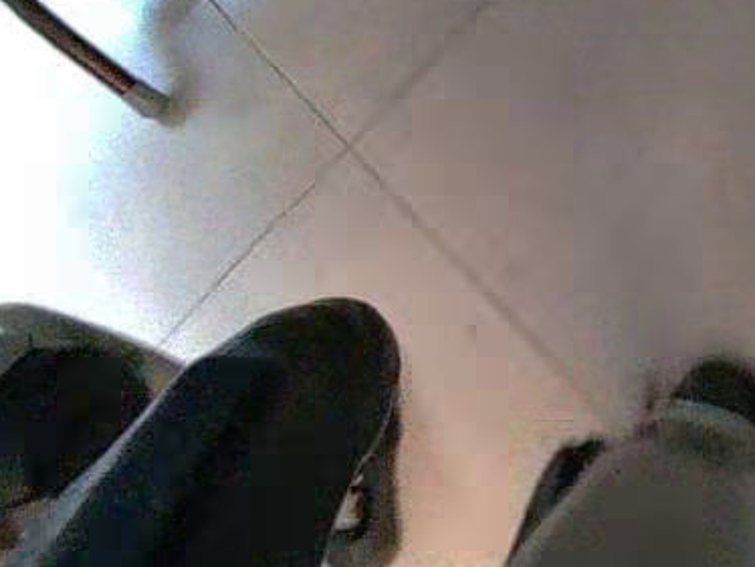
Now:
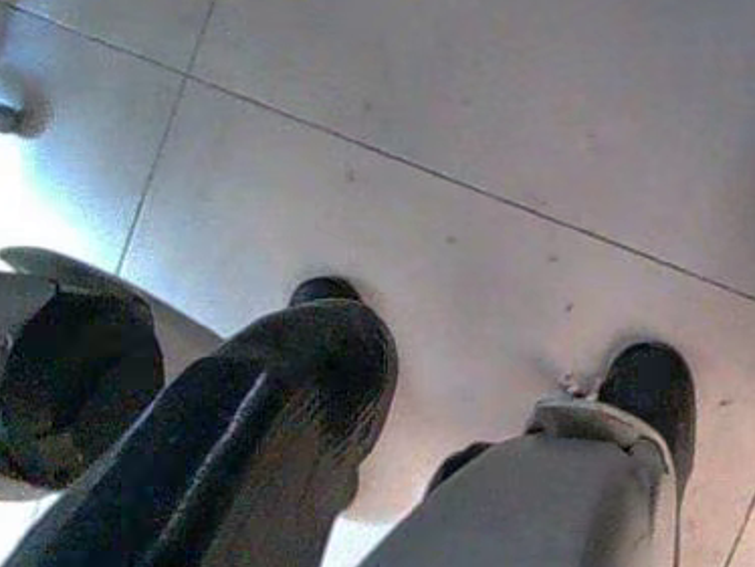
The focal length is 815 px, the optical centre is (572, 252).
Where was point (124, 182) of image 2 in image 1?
[237, 219]
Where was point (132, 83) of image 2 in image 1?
[289, 127]
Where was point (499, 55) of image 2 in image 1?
[673, 285]
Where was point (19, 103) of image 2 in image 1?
[163, 88]
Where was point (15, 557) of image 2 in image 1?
on the gripper
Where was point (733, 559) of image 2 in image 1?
out of view
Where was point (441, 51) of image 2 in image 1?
[617, 252]
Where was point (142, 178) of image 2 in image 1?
[257, 224]
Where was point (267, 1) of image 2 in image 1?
[464, 115]
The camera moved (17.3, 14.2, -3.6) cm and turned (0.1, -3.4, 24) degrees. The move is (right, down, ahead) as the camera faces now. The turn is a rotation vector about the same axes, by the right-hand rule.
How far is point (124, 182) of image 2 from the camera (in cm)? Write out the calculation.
Match in image 1: (237, 219)
Lens distortion: small
Corrected for the turn = (237, 219) rotated by (-0.1, 3.4, -24) degrees = (306, 347)
Shift in x = 306 - 124 = 182 px
Pixels from centre = 306 - 572 = -266 px
Depth = (focal length * move right - pixels from centre * move ahead) / shift = (815 * 17.3 - (-266) * (-3.6)) / 182 = (14099.5 - 957.6) / 182 = 13141.9 / 182 = 72.2 cm
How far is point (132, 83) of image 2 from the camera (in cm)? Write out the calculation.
Match in image 1: (289, 127)
Lens distortion: small
Corrected for the turn = (289, 127) rotated by (-0.1, 3.4, -24) degrees = (316, 244)
Shift in x = 316 - 132 = 184 px
Pixels from centre = 316 - 572 = -256 px
Depth = (focal length * move right - pixels from centre * move ahead) / shift = (815 * 17.3 - (-256) * (-3.6)) / 184 = (14099.5 - 921.6) / 184 = 13177.9 / 184 = 71.6 cm
